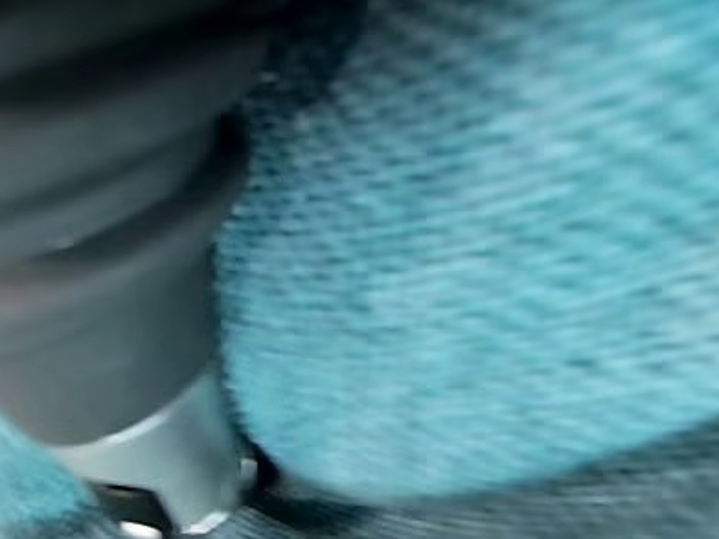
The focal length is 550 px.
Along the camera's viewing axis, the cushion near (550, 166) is 5.0cm out.
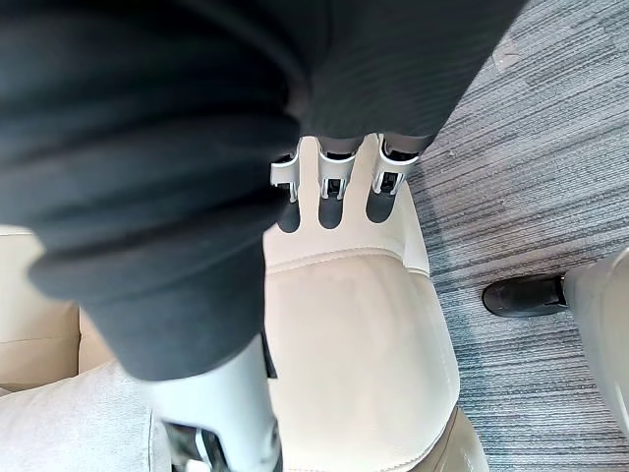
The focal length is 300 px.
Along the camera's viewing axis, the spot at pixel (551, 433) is 48.8cm out.
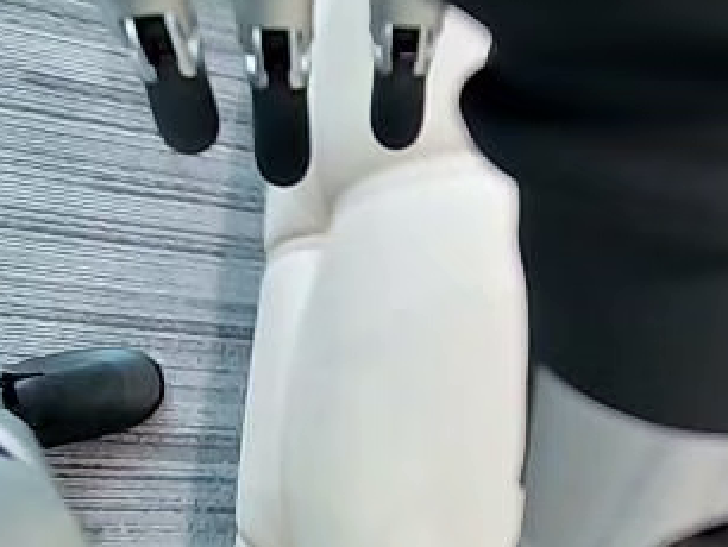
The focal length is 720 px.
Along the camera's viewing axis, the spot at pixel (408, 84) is 16.2cm out.
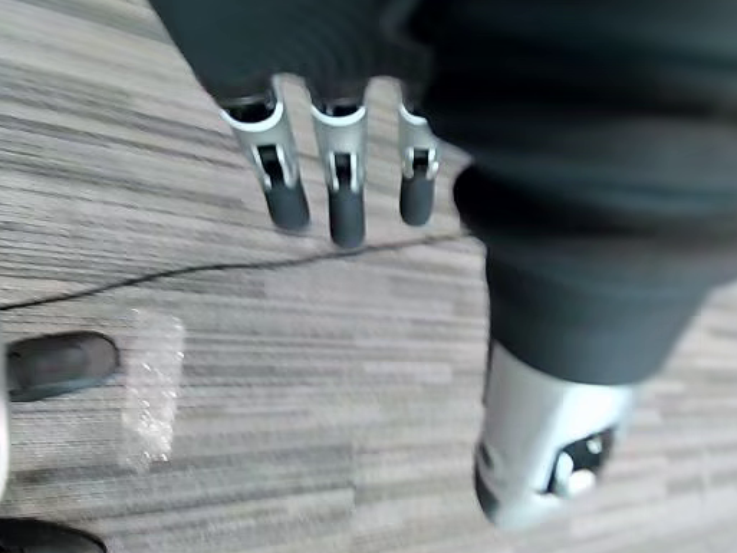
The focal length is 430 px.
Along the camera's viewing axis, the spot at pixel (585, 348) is 6.2cm out.
